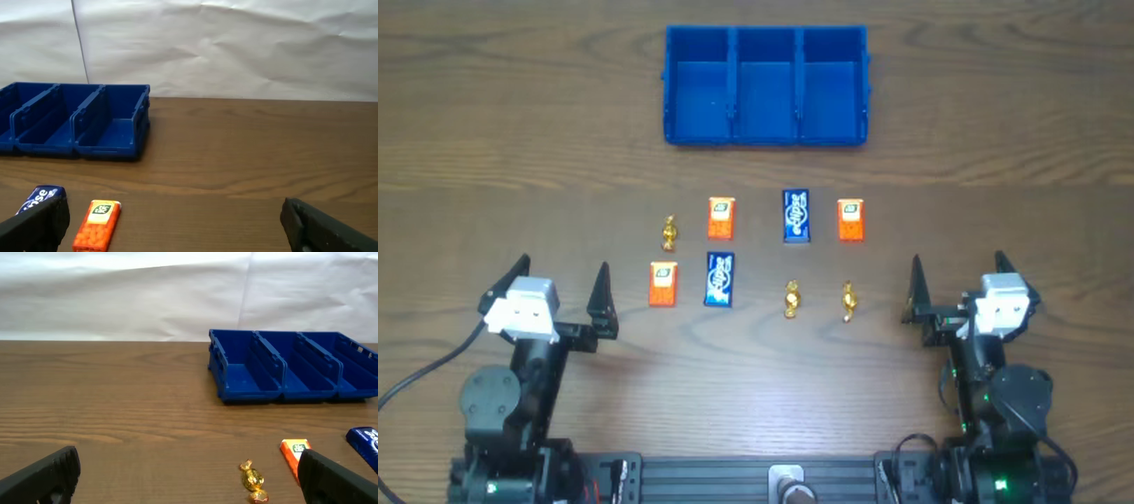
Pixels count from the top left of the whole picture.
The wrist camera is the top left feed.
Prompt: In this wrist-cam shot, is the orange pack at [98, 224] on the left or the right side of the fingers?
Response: left

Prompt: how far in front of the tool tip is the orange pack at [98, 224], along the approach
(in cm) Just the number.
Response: 7.8

